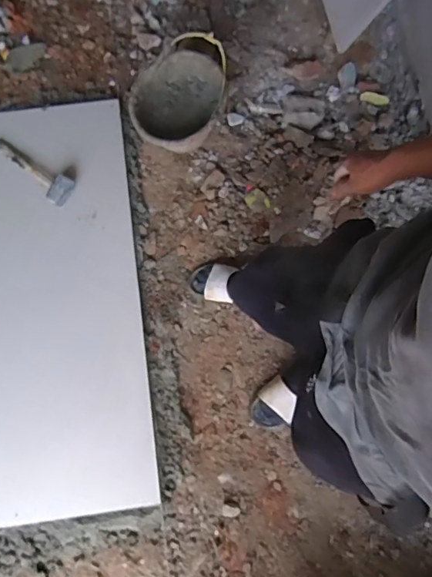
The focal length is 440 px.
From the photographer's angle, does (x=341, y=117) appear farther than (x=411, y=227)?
Yes

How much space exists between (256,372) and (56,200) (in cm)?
76.8

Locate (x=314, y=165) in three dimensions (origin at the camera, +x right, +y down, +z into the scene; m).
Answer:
(0.309, -0.393, 1.366)

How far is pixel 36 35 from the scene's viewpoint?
1.44 meters

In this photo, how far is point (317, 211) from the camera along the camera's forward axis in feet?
4.38

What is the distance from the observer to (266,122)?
140.0cm

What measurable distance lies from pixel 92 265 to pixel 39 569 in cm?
80.7

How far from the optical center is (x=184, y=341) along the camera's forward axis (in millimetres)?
1281

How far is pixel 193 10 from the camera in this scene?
1470 millimetres

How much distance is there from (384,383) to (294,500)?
1006mm

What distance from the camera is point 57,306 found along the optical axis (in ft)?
4.38

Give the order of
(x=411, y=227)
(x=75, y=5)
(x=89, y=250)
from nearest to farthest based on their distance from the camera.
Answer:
(x=411, y=227) < (x=89, y=250) < (x=75, y=5)

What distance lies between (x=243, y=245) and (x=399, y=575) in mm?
939

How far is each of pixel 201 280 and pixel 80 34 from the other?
99.7cm

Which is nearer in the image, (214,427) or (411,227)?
(411,227)

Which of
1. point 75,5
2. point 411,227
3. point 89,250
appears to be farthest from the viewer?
point 75,5

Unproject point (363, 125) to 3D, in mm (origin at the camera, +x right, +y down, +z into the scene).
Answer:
(466, -524, 1375)

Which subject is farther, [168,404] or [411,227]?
[168,404]

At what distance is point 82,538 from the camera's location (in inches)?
46.39

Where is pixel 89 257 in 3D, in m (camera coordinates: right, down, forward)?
(-0.391, -0.099, 1.328)

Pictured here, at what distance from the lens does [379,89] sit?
143.7 centimetres

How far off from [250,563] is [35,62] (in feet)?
5.40

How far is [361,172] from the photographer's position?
593 millimetres
